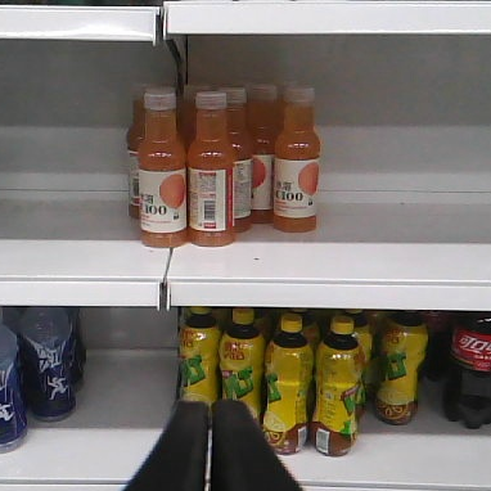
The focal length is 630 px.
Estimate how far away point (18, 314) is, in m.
0.94
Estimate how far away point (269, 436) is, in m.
0.92
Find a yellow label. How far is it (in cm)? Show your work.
Position in the image: (242, 354)
Endpoints: (221, 376), (261, 377)
Size in the image = √((261 - 221)² + (377 - 376)²) = 40 px
Real size ≈ 5.7 cm
Distance from the camera = focal length · real size / size in the image = 630 · 5.7 / 40 = 89.8 cm
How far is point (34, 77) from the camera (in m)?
1.01
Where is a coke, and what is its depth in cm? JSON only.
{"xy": [482, 333], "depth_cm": 91.8}
